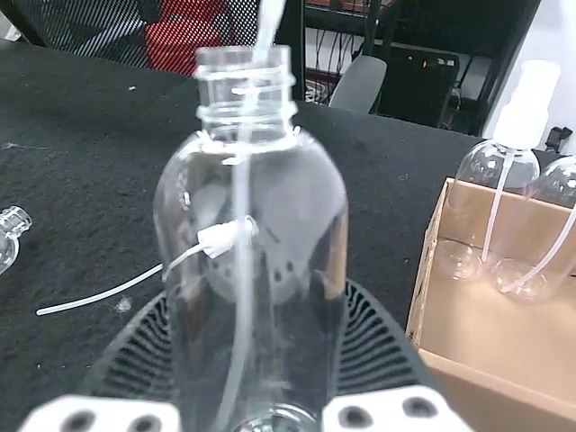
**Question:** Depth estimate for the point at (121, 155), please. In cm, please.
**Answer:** Around 35.5 centimeters

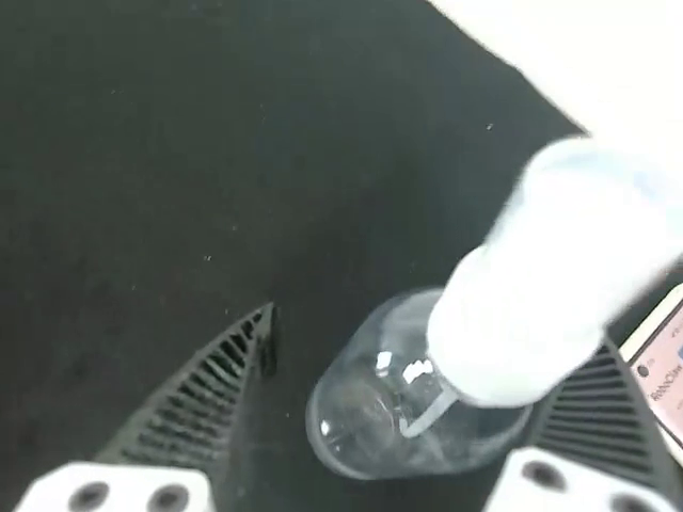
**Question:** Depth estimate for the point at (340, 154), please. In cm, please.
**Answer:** Around 23.5 centimeters

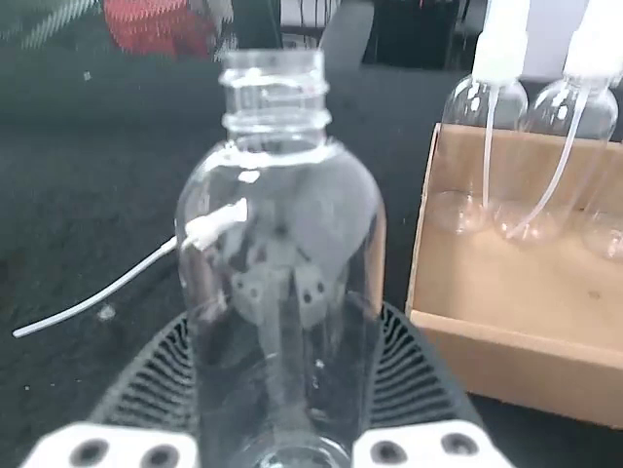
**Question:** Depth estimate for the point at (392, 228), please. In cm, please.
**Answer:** Around 27.6 centimeters

